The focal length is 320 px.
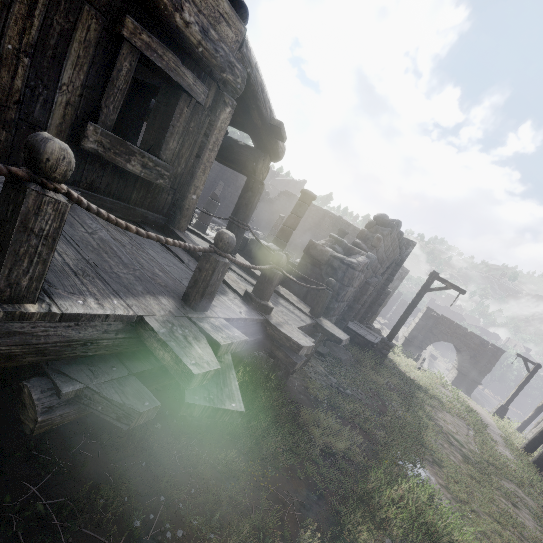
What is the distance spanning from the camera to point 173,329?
2.25m

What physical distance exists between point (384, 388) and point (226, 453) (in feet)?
27.9

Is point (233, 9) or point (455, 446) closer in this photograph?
point (233, 9)

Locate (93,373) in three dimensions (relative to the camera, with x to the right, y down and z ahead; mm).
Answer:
(-1183, 680, 2041)

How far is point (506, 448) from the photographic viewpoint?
1265 cm

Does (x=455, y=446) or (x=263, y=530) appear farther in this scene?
(x=455, y=446)

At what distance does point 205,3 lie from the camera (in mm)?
3979

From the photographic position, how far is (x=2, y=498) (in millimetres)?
2445

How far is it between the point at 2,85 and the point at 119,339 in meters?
2.63

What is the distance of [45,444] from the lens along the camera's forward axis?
3033 mm

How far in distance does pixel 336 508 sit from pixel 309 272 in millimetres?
4936

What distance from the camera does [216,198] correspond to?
13001mm

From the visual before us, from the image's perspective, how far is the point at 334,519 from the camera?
4249 mm

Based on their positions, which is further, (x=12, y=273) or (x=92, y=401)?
(x=92, y=401)

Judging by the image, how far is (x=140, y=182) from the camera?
173 inches

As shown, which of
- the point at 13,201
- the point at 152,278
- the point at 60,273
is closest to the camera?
the point at 13,201

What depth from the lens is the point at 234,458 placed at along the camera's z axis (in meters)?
4.21

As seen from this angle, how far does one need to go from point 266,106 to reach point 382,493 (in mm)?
6838

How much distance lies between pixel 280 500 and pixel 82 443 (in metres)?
2.55

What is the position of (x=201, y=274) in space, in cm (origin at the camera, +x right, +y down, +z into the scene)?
(-62, 3, 280)

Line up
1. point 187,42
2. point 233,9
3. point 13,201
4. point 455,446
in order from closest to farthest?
point 13,201, point 187,42, point 233,9, point 455,446

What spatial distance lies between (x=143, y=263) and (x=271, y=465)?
3436 millimetres

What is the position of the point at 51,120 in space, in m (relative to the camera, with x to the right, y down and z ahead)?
(-2.23, -1.52, 3.22)
